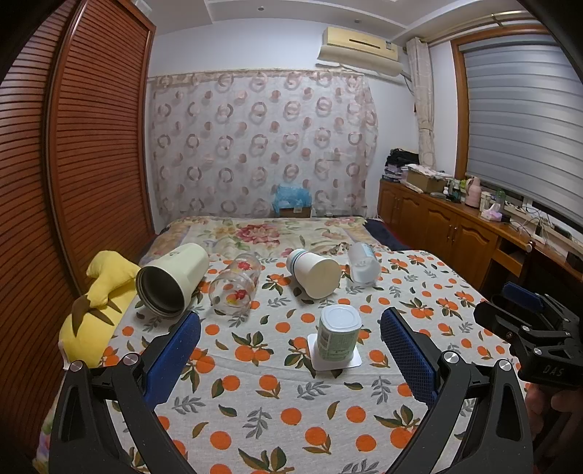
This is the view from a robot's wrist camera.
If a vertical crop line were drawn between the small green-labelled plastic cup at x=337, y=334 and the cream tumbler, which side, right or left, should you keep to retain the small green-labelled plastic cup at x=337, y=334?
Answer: right
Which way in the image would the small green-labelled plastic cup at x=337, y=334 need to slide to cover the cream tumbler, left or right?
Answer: left
